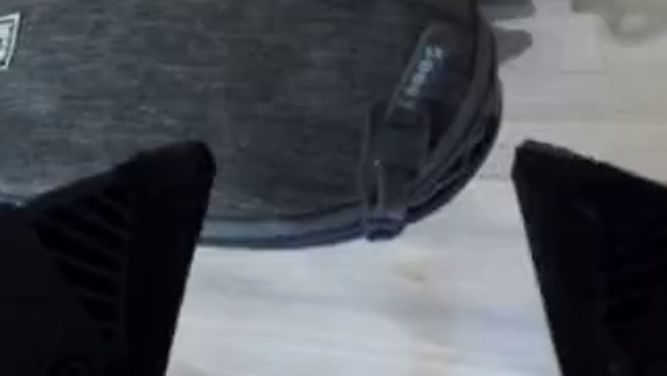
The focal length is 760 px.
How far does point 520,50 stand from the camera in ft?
0.854

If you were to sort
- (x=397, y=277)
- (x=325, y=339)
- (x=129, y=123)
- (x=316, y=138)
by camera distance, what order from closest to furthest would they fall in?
(x=316, y=138) → (x=129, y=123) → (x=397, y=277) → (x=325, y=339)

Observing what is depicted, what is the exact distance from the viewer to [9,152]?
25.7cm

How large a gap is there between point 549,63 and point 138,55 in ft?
0.458

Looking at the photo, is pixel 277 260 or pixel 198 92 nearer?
pixel 198 92

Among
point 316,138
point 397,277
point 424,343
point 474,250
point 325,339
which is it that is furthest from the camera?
point 325,339

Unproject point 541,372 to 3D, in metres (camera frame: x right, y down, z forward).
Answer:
(0.114, 0.101, 0.425)

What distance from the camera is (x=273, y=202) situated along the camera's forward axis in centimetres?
21.9

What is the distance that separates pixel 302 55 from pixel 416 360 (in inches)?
11.01

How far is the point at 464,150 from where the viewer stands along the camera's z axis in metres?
0.226

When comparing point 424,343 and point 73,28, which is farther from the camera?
point 424,343

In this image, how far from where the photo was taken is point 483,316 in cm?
39.9

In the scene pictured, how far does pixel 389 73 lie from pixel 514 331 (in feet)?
0.744

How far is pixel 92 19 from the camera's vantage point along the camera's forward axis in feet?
0.843

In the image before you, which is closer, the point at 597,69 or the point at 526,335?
the point at 597,69

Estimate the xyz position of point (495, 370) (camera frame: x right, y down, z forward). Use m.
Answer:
(0.092, 0.102, 0.438)

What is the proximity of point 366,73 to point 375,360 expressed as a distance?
29.2cm

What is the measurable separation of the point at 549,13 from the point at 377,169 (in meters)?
0.086

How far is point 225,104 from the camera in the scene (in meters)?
0.229

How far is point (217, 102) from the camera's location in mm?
230

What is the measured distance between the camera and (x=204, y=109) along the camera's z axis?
0.231 meters

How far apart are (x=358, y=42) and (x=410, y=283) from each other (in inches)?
7.98

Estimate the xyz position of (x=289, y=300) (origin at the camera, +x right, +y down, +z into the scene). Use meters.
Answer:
(-0.025, 0.064, 0.452)
